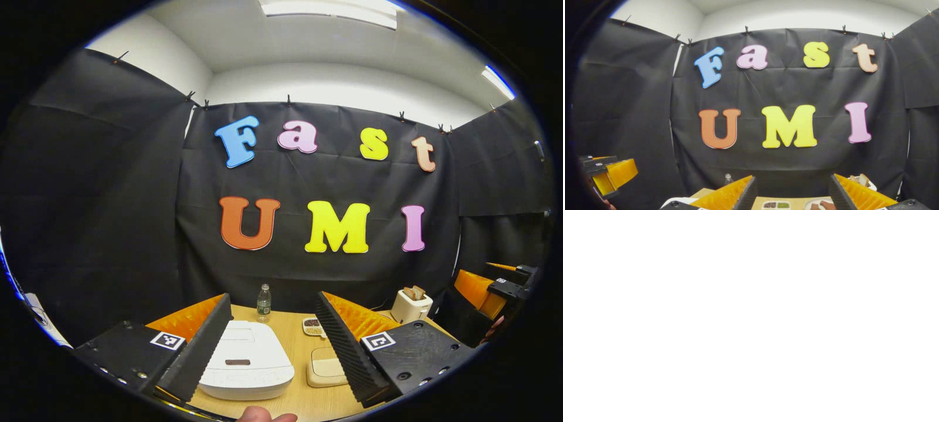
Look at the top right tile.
Quick sanity check: the spot at pixel [869, 69] more than 20 inches out from the camera?
(A) No
(B) Yes
(B)
What's farther from the viewpoint: the spot at pixel [719, 108] or the small divided dish at [775, 208]?
(A) the small divided dish at [775, 208]
(B) the spot at pixel [719, 108]
(B)
Need the closer of the spot at pixel [812, 122] and the spot at pixel [768, 27] to the camera.
(A) the spot at pixel [812, 122]
(B) the spot at pixel [768, 27]
(A)
How far is the spot at pixel [834, 39] from me, looking through this camera?
(A) 73 inches
(B) 21 inches
(C) 40 inches
(C)
i need the depth for the spot at pixel [752, 97]
(A) 41 inches
(B) 22 inches
(C) 7 inches
(D) 12 inches
(A)
Need depth of the spot at pixel [811, 63] from the camera.
(A) 59 inches
(B) 27 inches
(C) 87 inches
(D) 39 inches
(D)
how far away is the spot at pixel [811, 63] from the small divided dish at [775, 208]
(A) 63 inches
(B) 91 inches
(C) 44 inches
(C)
